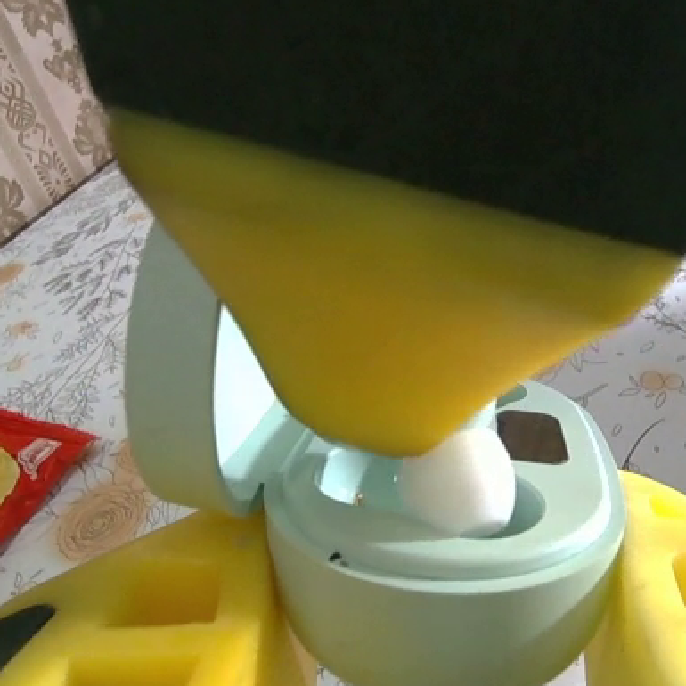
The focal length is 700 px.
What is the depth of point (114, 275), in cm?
49.9
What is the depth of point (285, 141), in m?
0.038
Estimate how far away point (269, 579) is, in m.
0.067
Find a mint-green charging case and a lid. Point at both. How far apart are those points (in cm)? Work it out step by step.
Mint-green charging case: at (408, 610), depth ≈ 5.9 cm
Lid: at (211, 432), depth ≈ 6.0 cm
Difference in the image plane ≈ 2.3 cm
Depth difference = 6.0 - 5.9 = 0.1 cm
Distance = √(difference in the image plane² + depth difference²) = √(2.3² + 0.1²) = 2.3 cm
